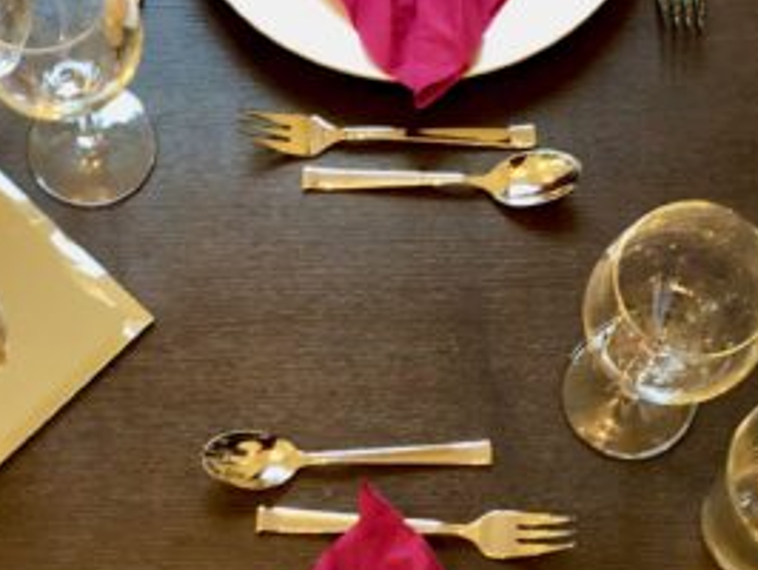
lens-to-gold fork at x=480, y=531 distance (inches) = 27.4
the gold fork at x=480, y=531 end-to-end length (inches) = 5.6
